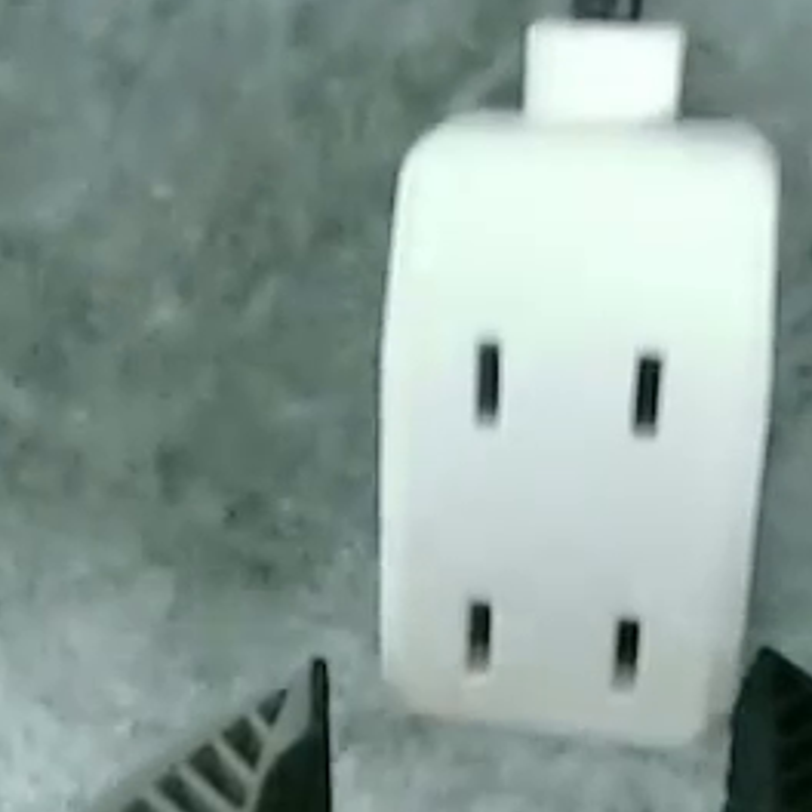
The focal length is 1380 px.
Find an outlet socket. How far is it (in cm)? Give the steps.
Pixel: (579, 422)
Edge pixels: (543, 731), (607, 26)
Span in pixels = √((607 - 543)² + (731 - 26)²) = 708 px
Actual span ≈ 5.9 cm
Distance = focal length · actual span / span in pixels = 1380 · 5.9 / 708 = 11.5 cm
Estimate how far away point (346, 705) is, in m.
0.14
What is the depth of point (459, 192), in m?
0.11
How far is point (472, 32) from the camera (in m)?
0.12
